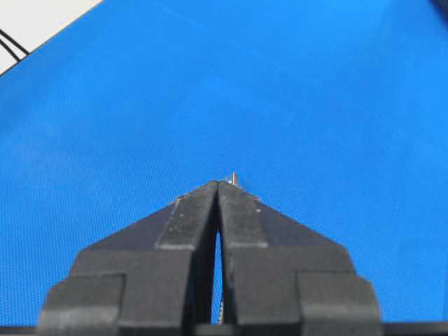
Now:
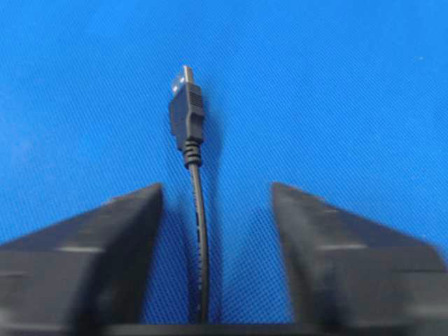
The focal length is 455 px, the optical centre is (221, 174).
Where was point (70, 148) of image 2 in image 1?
[143, 210]
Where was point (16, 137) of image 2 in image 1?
[107, 191]
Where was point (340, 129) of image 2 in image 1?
hidden
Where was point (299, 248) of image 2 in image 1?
on the gripper
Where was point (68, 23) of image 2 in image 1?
[157, 114]
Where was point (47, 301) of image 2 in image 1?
on the gripper
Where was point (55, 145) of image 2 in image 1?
[133, 205]
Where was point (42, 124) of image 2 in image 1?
[126, 187]
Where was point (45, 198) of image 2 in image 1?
hidden
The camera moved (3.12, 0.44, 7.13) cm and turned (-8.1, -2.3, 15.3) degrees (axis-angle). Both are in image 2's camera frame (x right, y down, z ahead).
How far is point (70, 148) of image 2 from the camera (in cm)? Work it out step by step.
In image 1: (143, 210)
Lens distortion: small
Without the rotation = (143, 210) rotated by (8.1, 2.3, -15.3) degrees = (165, 163)
Shift in x = 165 - 70 = 95 px
Pixels from centre = 165 - 221 = -56 px
Depth = (focal length * move right - pixels from centre * move ahead) / shift = (455 * 3.12 - (-56) * 7.13) / 95 = (1419.6 - (-399.28)) / 95 = 1818.88 / 95 = 19.1 cm
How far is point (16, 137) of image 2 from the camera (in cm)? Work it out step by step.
In image 1: (107, 191)
Lens distortion: small
Without the rotation = (107, 191) rotated by (8.1, 2.3, -15.3) degrees = (126, 154)
Shift in x = 126 - 16 = 110 px
Pixels from centre = 126 - 221 = -95 px
Depth = (focal length * move right - pixels from centre * move ahead) / shift = (455 * 3.12 - (-95) * 7.13) / 110 = (1419.6 - (-677.35)) / 110 = 2096.95 / 110 = 19.1 cm
